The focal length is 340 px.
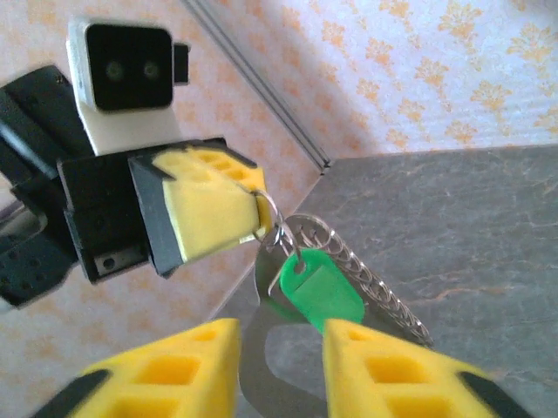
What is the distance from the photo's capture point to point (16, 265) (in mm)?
241

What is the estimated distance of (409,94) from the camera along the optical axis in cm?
60.1

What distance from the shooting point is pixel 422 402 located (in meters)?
0.058

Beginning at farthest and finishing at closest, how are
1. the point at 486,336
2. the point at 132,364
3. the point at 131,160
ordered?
the point at 486,336
the point at 131,160
the point at 132,364

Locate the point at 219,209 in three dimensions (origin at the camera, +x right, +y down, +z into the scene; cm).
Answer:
(-2.5, 0.1, 13.5)

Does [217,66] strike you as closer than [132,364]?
No

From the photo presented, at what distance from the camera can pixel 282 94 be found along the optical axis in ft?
2.820

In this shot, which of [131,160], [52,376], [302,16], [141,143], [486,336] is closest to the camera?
[131,160]

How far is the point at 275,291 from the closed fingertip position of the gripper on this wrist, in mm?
44

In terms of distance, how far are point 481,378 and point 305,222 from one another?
0.317ft

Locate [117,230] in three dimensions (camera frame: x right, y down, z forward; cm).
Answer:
(-8.8, 1.3, 18.0)

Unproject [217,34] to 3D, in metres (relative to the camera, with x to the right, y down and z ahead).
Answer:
(-0.150, -0.397, 0.781)

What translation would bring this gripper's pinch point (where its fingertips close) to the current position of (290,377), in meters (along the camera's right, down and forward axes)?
(0.012, 0.223, 0.417)

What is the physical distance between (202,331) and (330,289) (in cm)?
6.9

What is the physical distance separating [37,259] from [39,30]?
611 millimetres

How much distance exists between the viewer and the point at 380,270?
0.542 m

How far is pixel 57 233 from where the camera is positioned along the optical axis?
0.244 metres

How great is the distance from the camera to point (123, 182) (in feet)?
0.578

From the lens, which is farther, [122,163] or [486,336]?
[486,336]

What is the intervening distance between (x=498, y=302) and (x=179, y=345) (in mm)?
426

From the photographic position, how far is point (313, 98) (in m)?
0.791

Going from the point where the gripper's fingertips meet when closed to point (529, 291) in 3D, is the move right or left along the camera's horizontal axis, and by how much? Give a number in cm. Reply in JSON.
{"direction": "right", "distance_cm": 27.7}

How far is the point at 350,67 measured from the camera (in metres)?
0.642

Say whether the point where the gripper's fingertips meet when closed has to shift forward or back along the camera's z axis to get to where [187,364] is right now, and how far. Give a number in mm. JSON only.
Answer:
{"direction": "back", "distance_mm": 22}

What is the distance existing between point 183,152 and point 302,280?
0.090m

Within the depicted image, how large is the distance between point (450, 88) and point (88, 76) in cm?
53.8

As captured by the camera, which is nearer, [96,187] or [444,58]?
[96,187]
